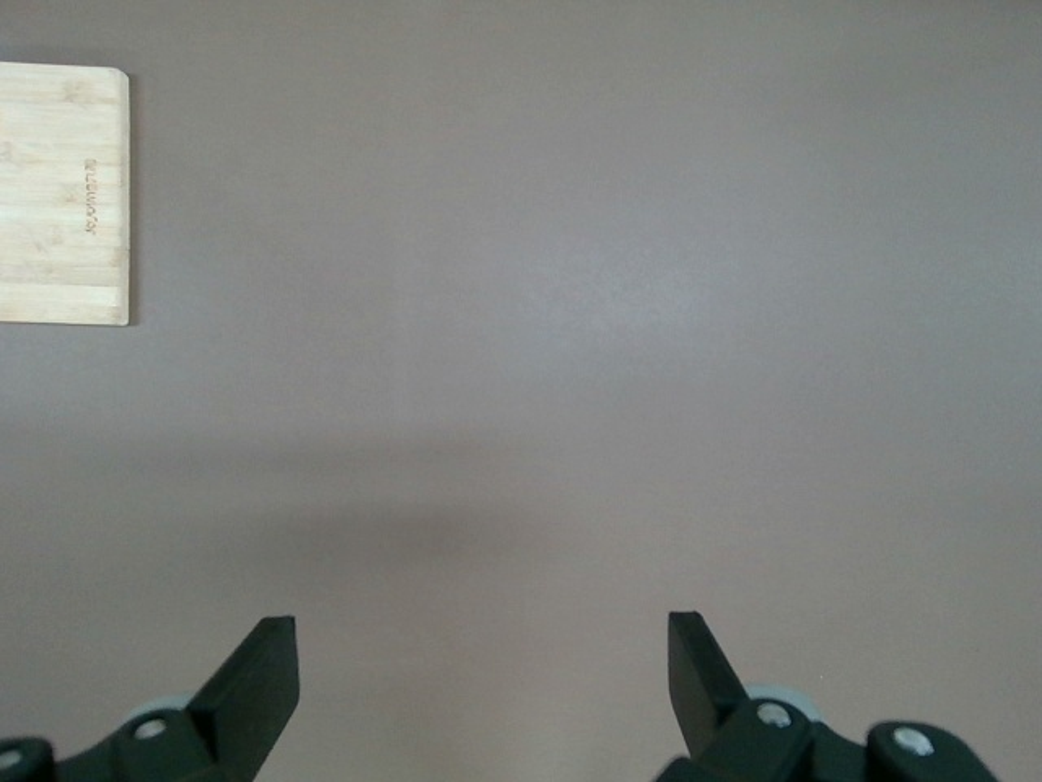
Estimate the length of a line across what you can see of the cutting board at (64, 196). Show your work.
Real span ≈ 23.9 cm
Opposite edges: (64, 65), (64, 323)
Apparent span = 323 - 65 = 258 px
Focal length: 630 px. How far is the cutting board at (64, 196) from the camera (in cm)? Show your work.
Depth = focal length × real span / apparent span = 630 × 23.9 / 258 = 58.4 cm
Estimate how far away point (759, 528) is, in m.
0.63
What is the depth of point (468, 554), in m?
0.63
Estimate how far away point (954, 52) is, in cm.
60.3
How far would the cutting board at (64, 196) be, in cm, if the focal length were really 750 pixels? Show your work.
Depth = focal length × real span / apparent span = 750 × 23.9 / 258 = 69.5 cm
